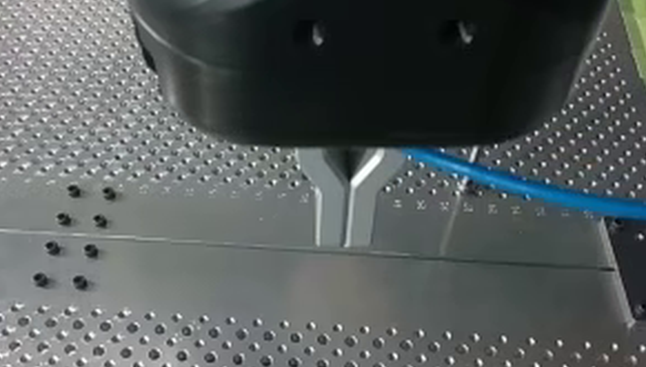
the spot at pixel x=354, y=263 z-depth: 536 millimetres.
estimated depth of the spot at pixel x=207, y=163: 601 millimetres.
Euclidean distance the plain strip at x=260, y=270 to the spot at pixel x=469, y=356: 169 millimetres.
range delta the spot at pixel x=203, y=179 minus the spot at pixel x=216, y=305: 85 millimetres.
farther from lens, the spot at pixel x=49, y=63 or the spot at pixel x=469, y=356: The spot at pixel x=49, y=63.
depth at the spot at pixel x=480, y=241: 557 millimetres.
